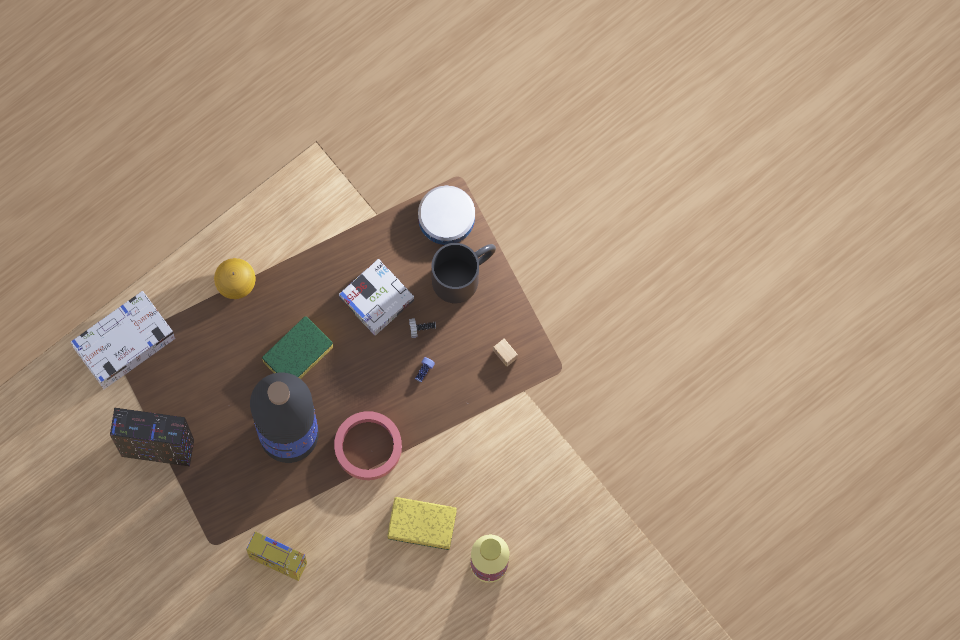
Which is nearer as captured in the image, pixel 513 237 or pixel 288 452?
pixel 288 452

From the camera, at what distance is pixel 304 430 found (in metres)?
4.569

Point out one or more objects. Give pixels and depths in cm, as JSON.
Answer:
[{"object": "block", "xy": [505, 352], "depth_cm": 476.2}, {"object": "sponge", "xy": [422, 523], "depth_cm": 470.7}]

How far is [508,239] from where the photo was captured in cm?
546.3

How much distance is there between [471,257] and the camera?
475.9 cm

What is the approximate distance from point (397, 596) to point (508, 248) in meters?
0.932

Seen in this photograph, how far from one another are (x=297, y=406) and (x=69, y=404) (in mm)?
442

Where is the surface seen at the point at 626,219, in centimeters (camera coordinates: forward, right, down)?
(547.3, 24.9, -17.1)

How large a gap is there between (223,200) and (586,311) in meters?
0.645

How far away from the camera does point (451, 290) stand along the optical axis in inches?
186.02

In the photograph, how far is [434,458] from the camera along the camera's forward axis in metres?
4.754

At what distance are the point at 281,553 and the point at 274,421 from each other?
0.234 m

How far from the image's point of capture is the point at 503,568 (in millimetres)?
4629

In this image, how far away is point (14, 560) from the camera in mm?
4713

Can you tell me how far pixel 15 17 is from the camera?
5539mm

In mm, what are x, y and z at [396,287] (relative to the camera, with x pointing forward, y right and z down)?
(4779, -124, -48)
